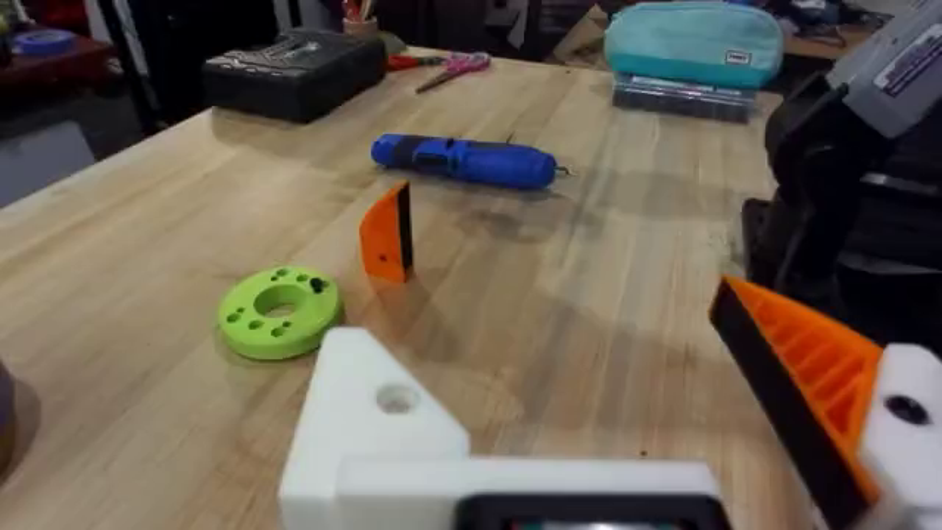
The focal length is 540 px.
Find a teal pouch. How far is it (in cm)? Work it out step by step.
Location: (711, 43)
Endpoints: (609, 29), (782, 52)
Apparent span = sqrt((782 - 609)^2 + (52 - 29)^2) = 175 px
True span ≈ 23.1 cm
Depth = focal length * true span / apparent span = 540 * 23.1 / 175 = 71.3 cm
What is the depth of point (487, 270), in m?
0.467
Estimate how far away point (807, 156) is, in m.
0.359
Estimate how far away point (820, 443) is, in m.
0.155
